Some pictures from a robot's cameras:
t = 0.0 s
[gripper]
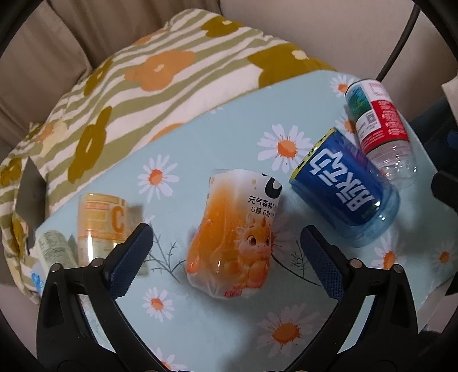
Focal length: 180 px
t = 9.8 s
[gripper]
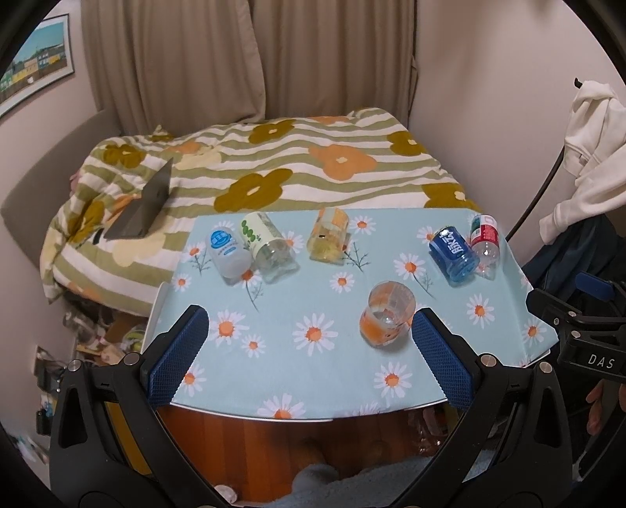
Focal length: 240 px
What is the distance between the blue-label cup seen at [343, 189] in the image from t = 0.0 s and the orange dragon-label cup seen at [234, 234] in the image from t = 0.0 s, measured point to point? They're about 3.2 in apart.
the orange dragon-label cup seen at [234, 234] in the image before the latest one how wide 2.0 in, roughly.
